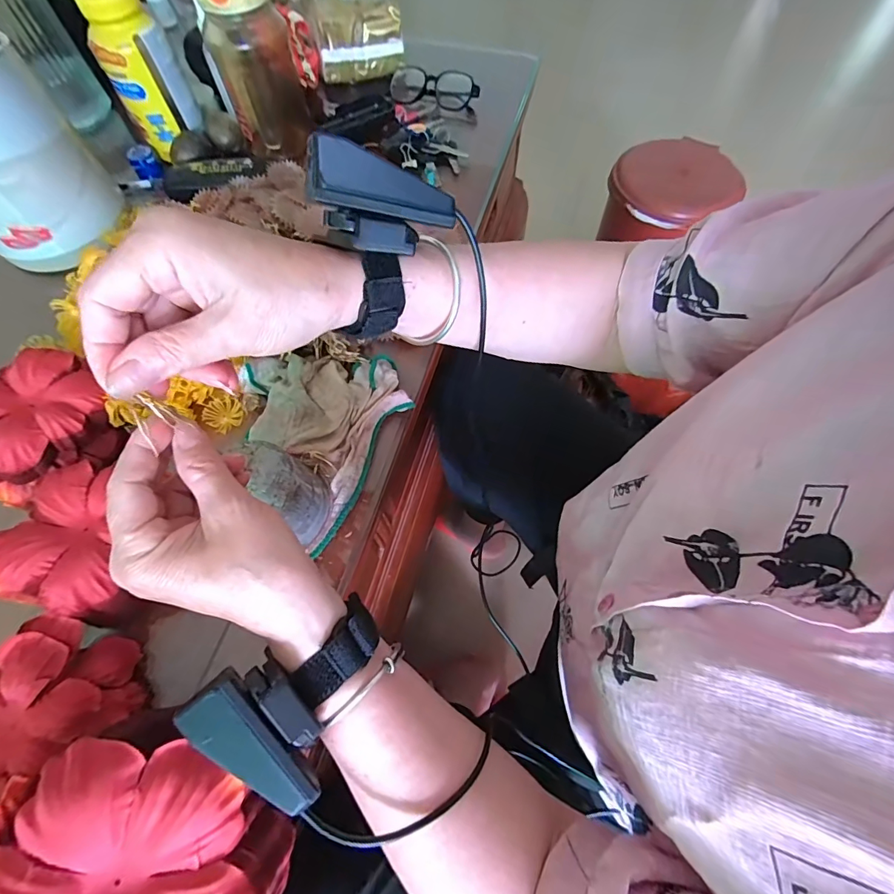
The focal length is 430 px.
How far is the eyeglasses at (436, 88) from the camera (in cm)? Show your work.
Opposite edges: (390, 82), (480, 95)
Actual size: about 13.2 cm
Size in the image = sqrt((480 - 390)^2 + (95 - 82)^2) = 91 px
Depth = focal length * actual size / size in the image = 430 * 13.2 / 91 = 62.4 cm
